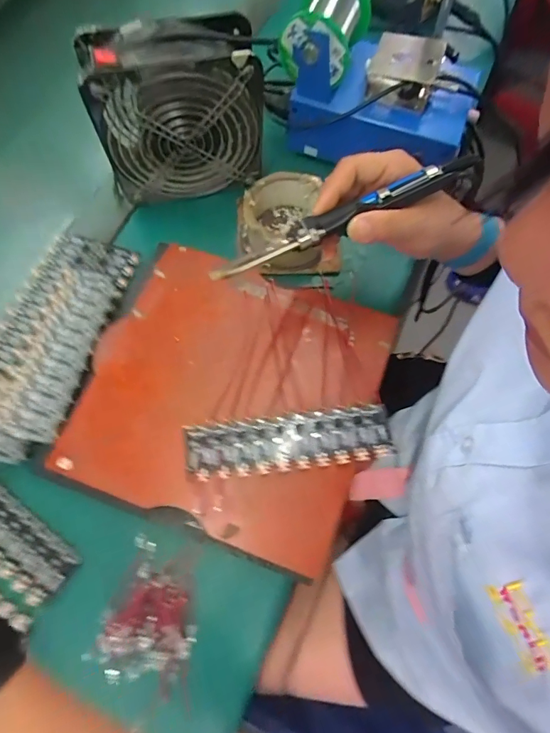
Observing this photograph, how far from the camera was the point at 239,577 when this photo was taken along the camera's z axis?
334 millimetres

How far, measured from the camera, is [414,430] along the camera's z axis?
0.446 m

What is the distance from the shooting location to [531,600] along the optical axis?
0.591 ft

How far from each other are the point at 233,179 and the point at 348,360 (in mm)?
242

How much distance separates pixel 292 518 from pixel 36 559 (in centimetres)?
21.0

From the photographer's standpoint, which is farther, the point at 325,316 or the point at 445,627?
the point at 325,316

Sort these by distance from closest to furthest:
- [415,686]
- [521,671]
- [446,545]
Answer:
[521,671] → [446,545] → [415,686]

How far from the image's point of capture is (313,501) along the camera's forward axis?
1.046ft

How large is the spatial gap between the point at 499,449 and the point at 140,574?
284 millimetres

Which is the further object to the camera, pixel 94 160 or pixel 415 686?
pixel 94 160

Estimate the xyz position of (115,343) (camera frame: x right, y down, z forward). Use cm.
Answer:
(-14.3, -2.1, 36.5)

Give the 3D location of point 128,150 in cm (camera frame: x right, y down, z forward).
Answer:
(-13.6, -20.1, 38.1)

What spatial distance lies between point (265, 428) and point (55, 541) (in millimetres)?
195

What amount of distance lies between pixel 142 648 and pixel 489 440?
297mm

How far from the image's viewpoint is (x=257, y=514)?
1.029 ft

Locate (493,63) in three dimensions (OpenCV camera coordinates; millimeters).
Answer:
(291, -403, 542)

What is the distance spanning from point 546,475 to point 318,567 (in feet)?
0.556

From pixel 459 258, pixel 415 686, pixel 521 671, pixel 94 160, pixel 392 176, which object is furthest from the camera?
pixel 94 160

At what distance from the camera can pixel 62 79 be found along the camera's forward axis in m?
0.580

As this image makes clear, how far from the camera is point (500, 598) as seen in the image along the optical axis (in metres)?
0.198

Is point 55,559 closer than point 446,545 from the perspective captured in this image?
No

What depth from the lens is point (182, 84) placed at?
1.100 feet

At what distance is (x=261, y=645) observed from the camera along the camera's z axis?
326mm
